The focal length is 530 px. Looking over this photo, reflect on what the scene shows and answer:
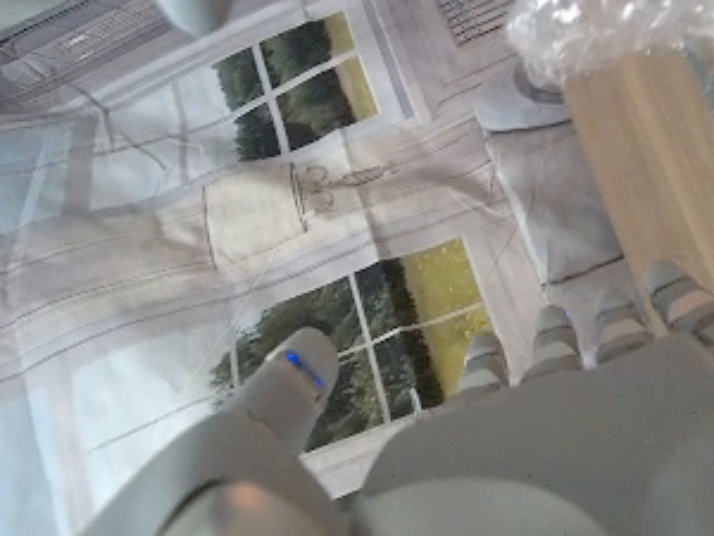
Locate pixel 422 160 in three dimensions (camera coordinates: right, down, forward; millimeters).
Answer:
(81, -117, 619)

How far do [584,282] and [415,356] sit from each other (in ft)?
0.61

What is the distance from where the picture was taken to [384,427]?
0.49 m

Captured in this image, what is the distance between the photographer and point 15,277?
0.66 metres

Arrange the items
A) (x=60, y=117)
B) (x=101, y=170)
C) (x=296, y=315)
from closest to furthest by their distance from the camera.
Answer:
(x=296, y=315), (x=101, y=170), (x=60, y=117)

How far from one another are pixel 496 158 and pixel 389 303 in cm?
19.9

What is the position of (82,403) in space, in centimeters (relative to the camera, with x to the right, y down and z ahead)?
(-25.7, 12.0, 58.6)

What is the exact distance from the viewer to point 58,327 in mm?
619

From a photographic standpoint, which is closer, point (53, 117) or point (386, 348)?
point (386, 348)

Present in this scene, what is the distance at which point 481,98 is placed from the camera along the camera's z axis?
24.21 inches

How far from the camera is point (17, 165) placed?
0.75m

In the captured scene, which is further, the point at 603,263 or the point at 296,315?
the point at 296,315

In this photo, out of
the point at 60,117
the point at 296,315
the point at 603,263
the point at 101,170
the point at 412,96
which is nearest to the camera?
the point at 603,263

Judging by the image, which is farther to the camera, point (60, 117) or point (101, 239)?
point (60, 117)

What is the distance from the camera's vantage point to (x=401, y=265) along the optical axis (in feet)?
1.85

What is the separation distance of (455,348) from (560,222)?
0.556ft

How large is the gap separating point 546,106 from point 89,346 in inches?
21.29

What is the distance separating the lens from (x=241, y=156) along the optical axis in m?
0.69

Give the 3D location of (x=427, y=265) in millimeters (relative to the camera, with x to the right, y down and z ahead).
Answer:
(79, -3, 560)

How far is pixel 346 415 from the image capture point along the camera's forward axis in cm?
50.7

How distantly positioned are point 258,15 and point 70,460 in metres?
0.53

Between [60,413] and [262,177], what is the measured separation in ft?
0.97

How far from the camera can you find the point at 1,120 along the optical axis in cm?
81.4
